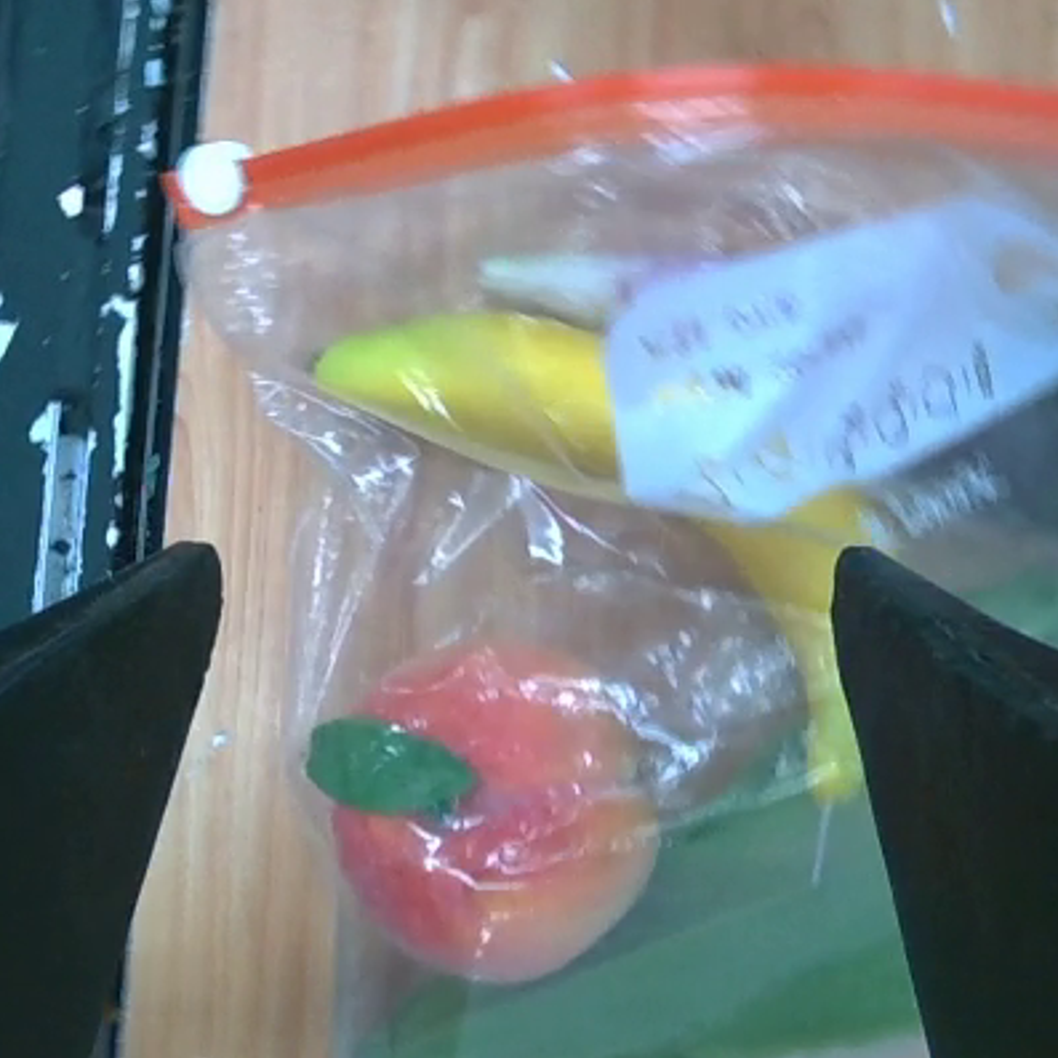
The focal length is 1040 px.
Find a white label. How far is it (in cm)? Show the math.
Pixel: (806, 369)
Endpoints: (805, 240), (870, 484)
Span in pixels = √((870 - 805)² + (484 - 240)²) = 253 px
Real span ≈ 4.8 cm
Depth = focal length × real span / span in pixels = 1040 × 4.8 / 253 = 19.7 cm
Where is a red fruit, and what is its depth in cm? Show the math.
Pixel: (499, 888)
Endpoints: (495, 646), (495, 982)
Span in pixels = 982 - 646 = 336 px
Real span ≈ 6.8 cm
Depth = focal length × real span / span in pixels = 1040 × 6.8 / 336 = 21.0 cm
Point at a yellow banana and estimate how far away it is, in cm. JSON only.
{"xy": [494, 387], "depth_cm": 24.4}
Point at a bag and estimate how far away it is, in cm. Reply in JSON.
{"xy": [630, 347], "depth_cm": 19.2}
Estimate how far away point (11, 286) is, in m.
0.282
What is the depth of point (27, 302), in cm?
28.2
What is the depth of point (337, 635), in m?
0.277
